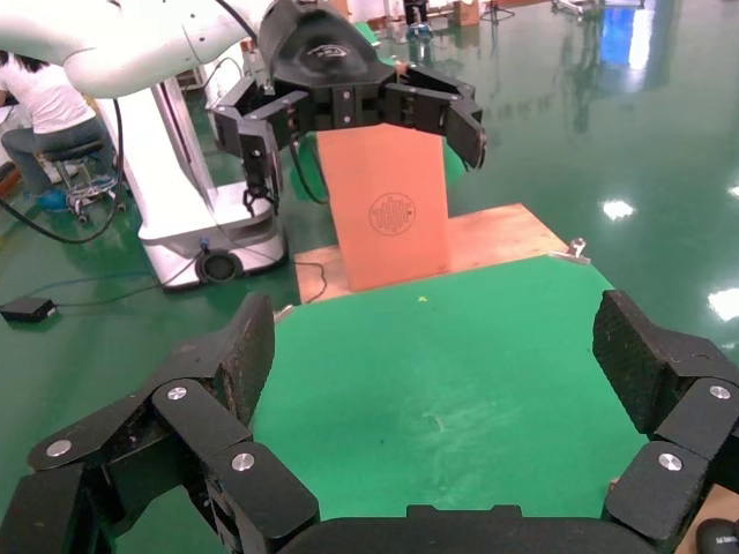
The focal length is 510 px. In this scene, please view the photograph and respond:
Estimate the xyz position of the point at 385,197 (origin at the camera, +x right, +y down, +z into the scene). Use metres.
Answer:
(0.056, -0.268, 1.717)

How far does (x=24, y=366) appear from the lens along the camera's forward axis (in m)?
2.122

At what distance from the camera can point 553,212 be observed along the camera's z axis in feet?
7.490

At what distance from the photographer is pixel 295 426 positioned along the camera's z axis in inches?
26.34

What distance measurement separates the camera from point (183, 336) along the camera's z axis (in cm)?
216.3

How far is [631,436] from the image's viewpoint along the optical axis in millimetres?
579

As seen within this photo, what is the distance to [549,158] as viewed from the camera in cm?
272.1

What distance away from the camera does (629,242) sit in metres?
2.021

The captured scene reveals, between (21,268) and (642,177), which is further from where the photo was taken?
(21,268)

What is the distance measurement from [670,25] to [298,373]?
542.6cm

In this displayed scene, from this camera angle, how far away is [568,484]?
1.771 feet

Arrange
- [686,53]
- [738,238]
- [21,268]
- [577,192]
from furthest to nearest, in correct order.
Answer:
1. [686,53]
2. [21,268]
3. [577,192]
4. [738,238]

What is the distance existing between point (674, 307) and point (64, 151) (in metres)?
3.428

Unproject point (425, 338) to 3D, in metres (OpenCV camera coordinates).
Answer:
(0.088, 0.096, 0.778)

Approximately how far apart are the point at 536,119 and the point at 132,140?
2351 millimetres

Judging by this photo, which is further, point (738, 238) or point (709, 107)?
point (709, 107)

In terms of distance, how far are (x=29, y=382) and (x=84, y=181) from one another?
1979 millimetres

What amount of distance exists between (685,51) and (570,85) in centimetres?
118.4

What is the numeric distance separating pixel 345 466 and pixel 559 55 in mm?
4479

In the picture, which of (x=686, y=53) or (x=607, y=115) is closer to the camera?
(x=607, y=115)

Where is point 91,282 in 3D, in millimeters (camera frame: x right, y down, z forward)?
(-1389, 27, 2621)

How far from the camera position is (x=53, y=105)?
3.093m

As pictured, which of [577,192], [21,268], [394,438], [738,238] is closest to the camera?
[394,438]
